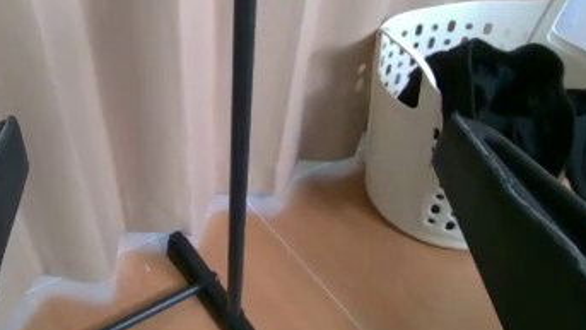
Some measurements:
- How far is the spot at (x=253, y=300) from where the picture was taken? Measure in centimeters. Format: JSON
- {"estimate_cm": 95.9}
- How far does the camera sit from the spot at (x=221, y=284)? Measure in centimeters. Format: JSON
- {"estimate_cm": 93.8}
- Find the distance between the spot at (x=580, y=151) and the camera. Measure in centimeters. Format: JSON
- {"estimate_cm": 89.0}
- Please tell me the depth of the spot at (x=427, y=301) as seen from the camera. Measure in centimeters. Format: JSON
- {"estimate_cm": 99.8}
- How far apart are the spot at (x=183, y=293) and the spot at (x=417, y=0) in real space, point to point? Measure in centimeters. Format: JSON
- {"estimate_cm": 68.0}
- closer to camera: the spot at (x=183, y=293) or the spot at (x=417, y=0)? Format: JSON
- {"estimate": "spot at (x=183, y=293)"}
